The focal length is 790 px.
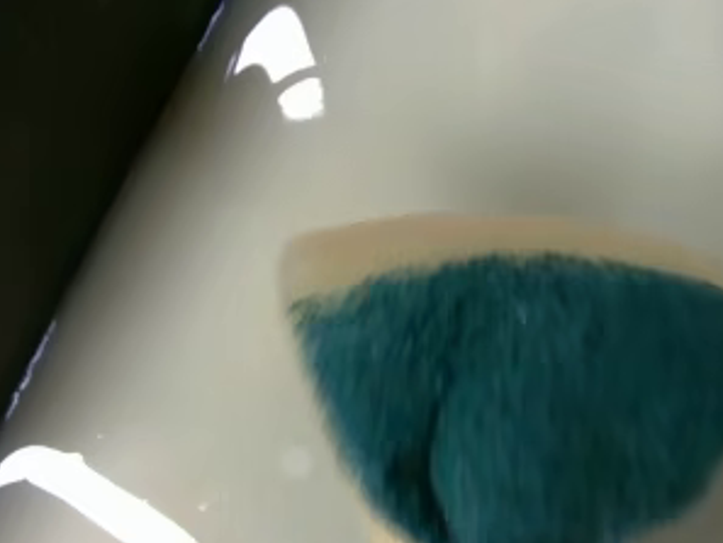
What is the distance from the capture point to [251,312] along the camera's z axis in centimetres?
14.0

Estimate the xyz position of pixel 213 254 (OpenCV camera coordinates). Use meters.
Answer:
(-0.024, -0.003, 0.140)

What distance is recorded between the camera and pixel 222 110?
13.7 centimetres

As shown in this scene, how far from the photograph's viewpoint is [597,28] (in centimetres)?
12.3

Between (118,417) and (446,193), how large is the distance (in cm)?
6.9

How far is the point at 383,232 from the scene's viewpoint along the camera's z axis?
13.3cm

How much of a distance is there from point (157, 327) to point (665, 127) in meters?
0.091

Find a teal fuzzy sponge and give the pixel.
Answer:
[527, 422]

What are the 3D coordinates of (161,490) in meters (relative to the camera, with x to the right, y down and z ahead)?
(-0.034, 0.039, 0.146)

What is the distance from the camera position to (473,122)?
129 millimetres

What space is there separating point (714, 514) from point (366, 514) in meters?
0.062

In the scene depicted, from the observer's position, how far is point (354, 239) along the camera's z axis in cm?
13.4

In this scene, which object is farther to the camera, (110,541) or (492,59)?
(110,541)

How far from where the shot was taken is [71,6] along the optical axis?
0.356ft

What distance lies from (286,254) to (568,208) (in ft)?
0.155

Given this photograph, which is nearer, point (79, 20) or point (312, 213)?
point (79, 20)

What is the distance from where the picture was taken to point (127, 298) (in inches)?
5.63
